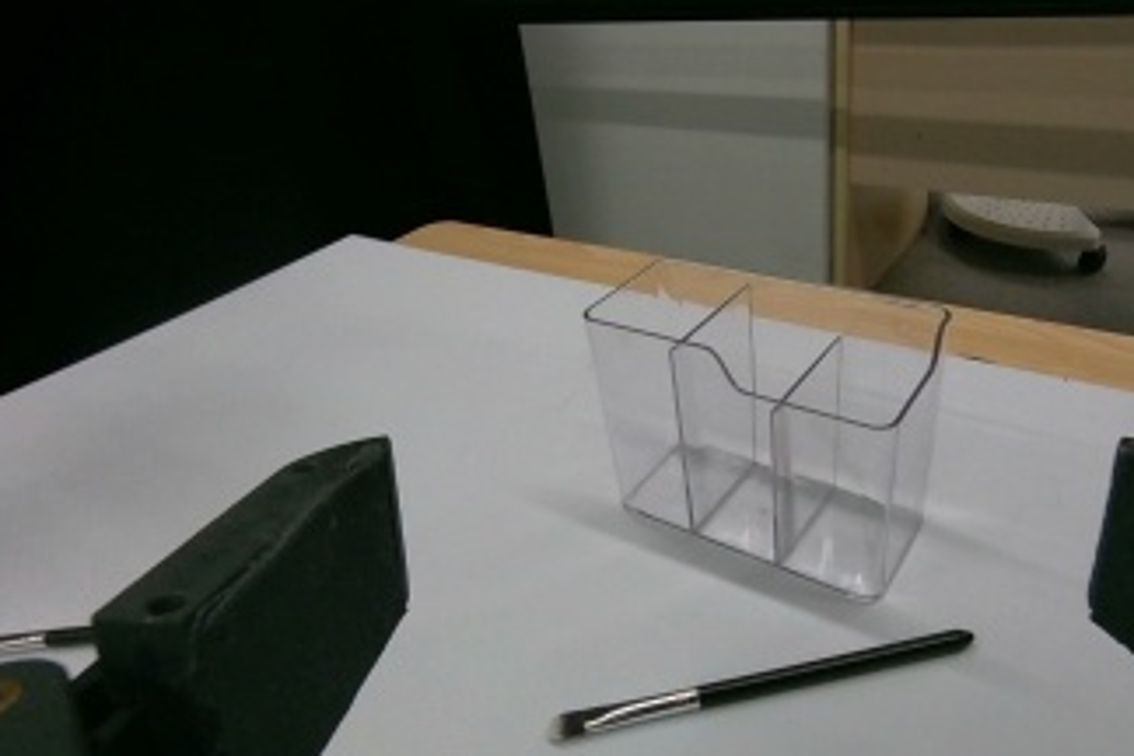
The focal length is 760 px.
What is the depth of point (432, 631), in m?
0.306
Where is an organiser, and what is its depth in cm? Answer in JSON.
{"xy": [768, 411], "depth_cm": 26.8}
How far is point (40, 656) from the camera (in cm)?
31.5
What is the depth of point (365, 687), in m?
0.287
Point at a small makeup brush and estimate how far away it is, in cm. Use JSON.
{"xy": [600, 719], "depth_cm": 26.1}
